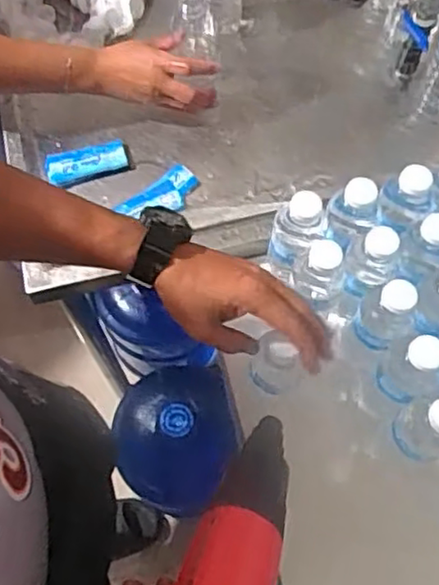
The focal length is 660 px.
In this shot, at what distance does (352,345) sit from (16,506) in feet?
1.464

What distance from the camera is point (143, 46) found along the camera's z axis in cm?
79.0

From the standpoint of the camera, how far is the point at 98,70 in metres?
0.785

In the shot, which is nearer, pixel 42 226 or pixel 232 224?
pixel 42 226

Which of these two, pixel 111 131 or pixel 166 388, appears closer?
pixel 111 131

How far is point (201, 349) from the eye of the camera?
1.278 m

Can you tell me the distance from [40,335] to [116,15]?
97.4 cm

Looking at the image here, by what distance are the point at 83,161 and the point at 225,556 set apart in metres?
0.515

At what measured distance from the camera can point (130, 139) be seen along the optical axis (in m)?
0.864

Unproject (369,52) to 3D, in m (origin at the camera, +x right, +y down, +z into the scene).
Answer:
(0.206, -0.332, 0.906)

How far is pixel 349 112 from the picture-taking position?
875 mm

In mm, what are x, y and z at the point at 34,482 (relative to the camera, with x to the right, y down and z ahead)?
(-142, 146, 507)

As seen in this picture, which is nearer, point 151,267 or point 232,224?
point 151,267

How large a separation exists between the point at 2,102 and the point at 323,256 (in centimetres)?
49.9

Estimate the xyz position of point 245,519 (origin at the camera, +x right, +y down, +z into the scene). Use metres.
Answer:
(0.020, 0.177, 0.527)

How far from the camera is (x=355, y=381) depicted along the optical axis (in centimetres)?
78.1

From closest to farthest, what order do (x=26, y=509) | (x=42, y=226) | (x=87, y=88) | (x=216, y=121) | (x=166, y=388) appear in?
(x=26, y=509), (x=42, y=226), (x=87, y=88), (x=216, y=121), (x=166, y=388)

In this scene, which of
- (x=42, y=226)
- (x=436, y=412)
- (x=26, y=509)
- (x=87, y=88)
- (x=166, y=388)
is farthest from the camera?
(x=166, y=388)

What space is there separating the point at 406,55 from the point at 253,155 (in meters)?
0.238

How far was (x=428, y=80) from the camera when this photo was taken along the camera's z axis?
33.61 inches

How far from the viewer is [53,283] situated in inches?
30.54

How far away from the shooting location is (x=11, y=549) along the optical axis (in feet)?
1.491

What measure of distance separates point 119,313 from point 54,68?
0.620 m
